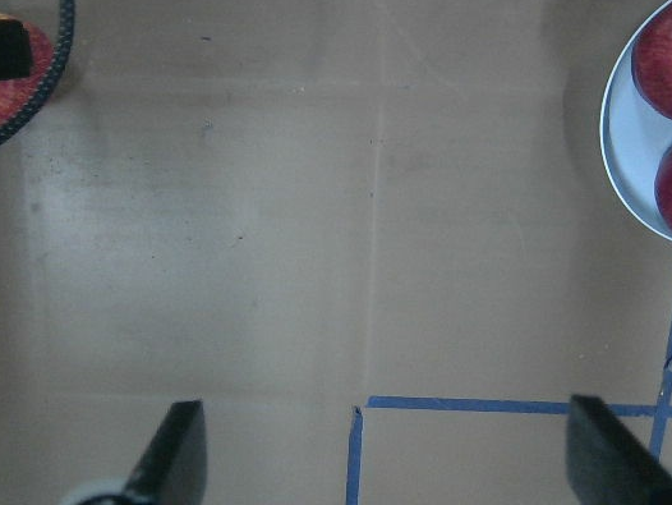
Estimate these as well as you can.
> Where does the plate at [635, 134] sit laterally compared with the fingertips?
Probably 191 millimetres right.
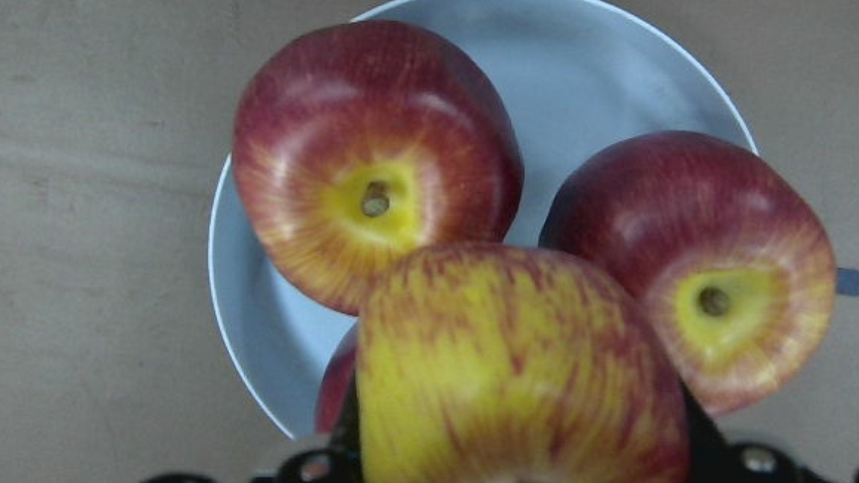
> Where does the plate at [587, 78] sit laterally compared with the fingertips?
Probably 29 millimetres right.
